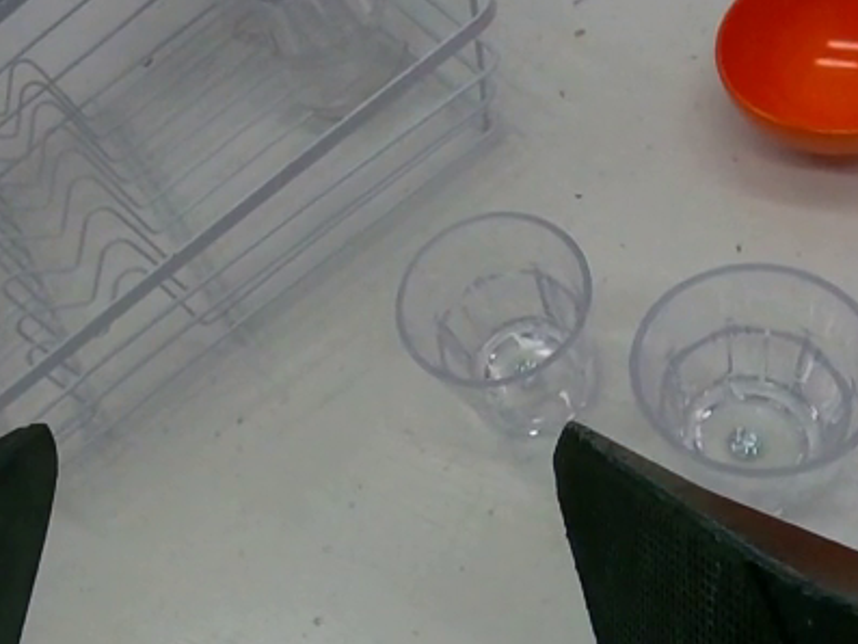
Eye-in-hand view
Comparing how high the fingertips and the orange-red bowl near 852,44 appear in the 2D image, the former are lower.
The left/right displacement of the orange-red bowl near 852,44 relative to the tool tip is 0.265 m right.
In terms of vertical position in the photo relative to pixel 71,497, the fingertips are further up.
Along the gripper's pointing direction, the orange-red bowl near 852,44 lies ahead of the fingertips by 0.278 m.
